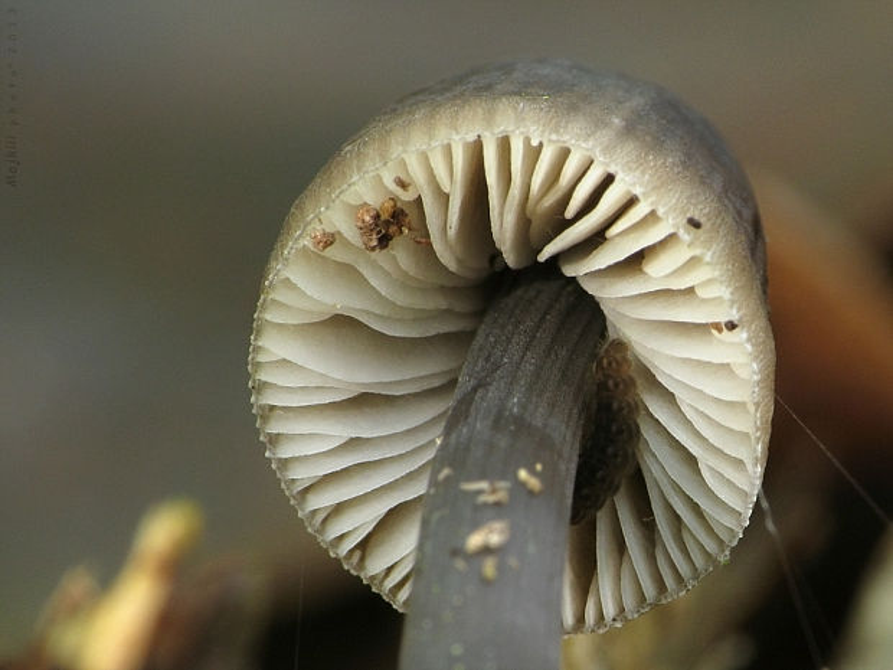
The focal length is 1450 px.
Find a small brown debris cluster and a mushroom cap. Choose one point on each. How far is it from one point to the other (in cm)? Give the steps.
Small brown debris cluster: pixel (382, 224), depth ≈ 5.5 cm
Mushroom cap: pixel (431, 298), depth ≈ 5.9 cm
Offset in the image plane ≈ 0.3 cm
Depth offset = 5.9 − 5.5 = 0.4 cm
Total distance = √(offset in the image plane² + depth offset²) = √(0.3² + 0.4²) = 0.5 cm
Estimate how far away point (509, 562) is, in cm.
5.1
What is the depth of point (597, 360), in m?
0.059
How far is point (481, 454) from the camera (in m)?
0.053
